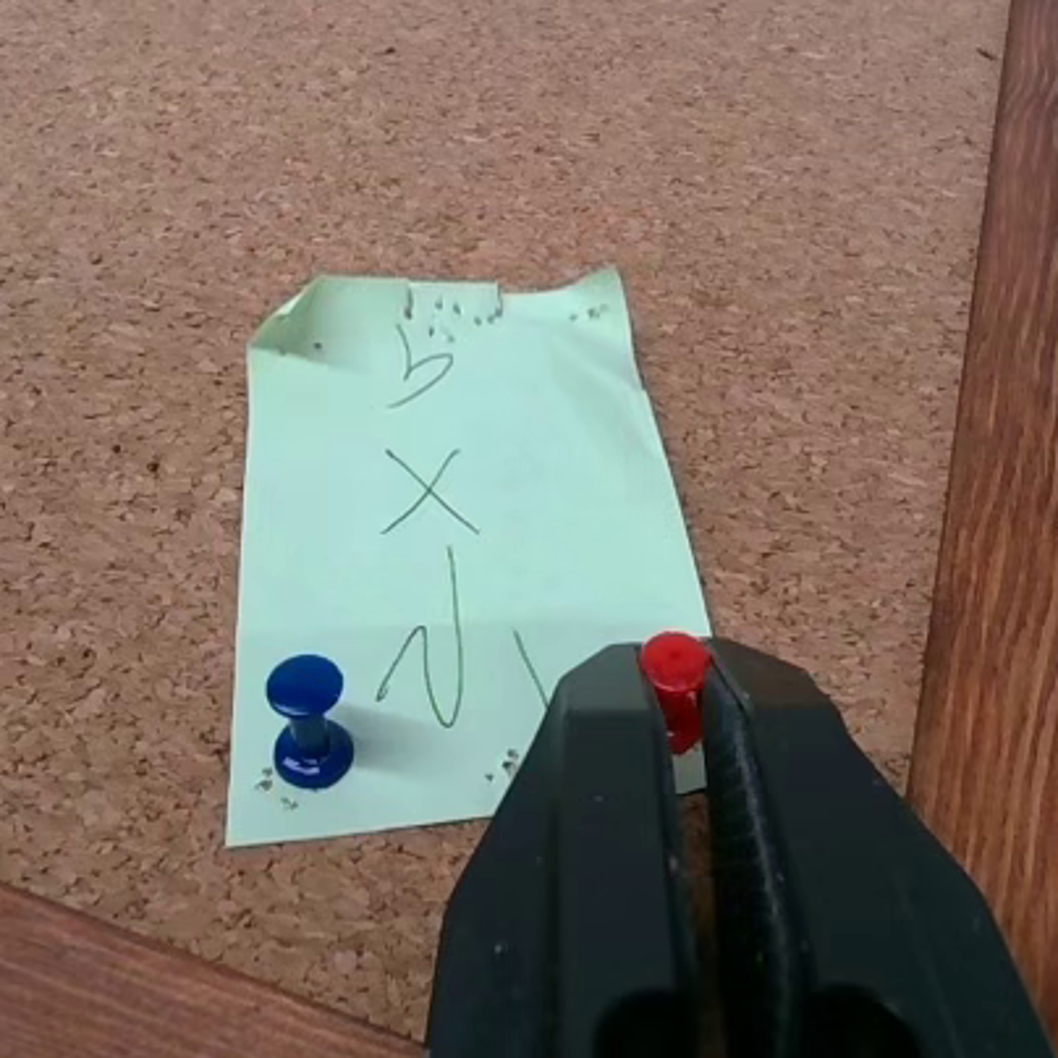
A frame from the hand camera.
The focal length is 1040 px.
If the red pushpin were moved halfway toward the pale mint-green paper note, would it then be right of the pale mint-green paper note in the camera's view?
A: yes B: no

A

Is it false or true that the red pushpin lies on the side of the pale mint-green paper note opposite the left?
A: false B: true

B

